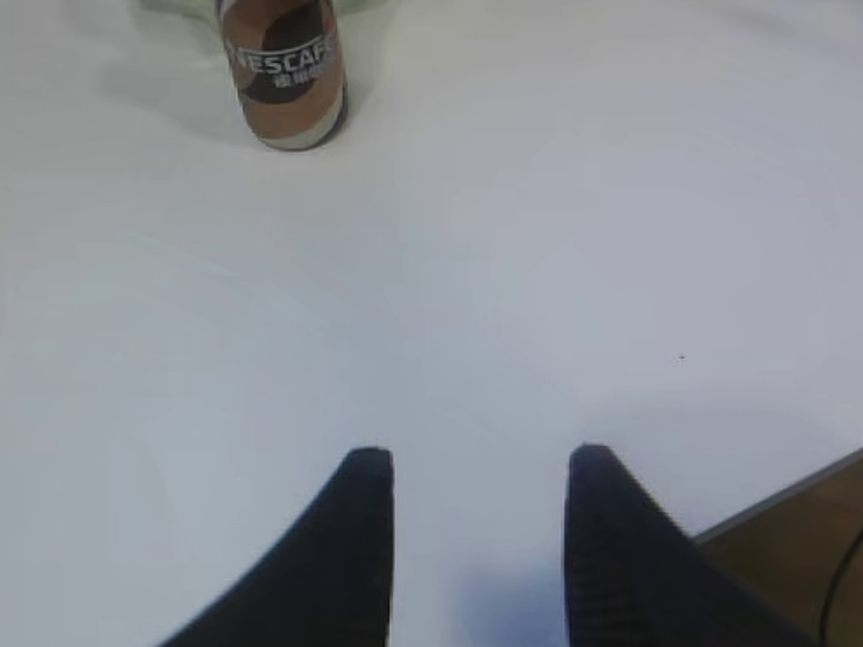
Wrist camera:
<question>To point the jaws dead-on at the brown plastic coffee bottle, how much should they move horizontally and vertically in the gripper frame? Reply in plain English.</question>
<answer>In the wrist camera view, aligning the jaws with the brown plastic coffee bottle takes a move of 3.6 inches left and 1.8 inches up.</answer>
<question>Please estimate how far the brown plastic coffee bottle lies ahead of the gripper tips along its pointing axis. Reply in plain English.</question>
<answer>The forward distance from the fingertips along the approach axis to the brown plastic coffee bottle is 12.5 inches.</answer>
